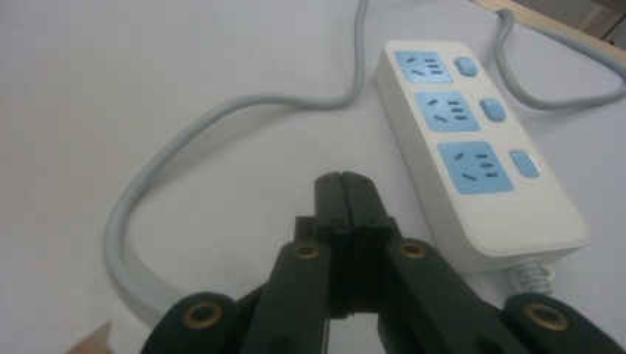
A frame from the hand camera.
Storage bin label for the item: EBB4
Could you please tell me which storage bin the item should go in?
The item should go in storage bin EBB4.
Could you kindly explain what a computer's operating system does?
An operating system manages a computer's hardware and lets other programs run on it.
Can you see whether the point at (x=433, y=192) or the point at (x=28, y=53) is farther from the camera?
point at (x=28, y=53)
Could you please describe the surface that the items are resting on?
They are resting on a plain, pale, whitish surface.
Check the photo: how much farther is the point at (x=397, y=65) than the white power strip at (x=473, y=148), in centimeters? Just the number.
3.5
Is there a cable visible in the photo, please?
Yes, there is.
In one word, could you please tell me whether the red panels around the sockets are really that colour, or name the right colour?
Blue
